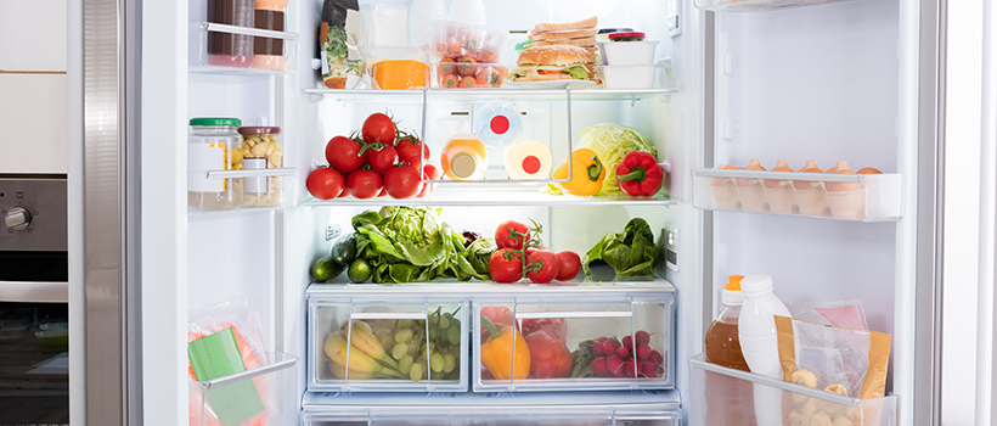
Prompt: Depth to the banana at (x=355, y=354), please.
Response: 1.640m

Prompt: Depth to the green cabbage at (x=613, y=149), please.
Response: 1.726m

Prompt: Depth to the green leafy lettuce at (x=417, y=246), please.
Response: 1.710m

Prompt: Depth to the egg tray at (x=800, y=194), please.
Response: 1.210m

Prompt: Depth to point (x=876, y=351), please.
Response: 1.162m

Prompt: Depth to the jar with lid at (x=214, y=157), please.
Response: 1.232m

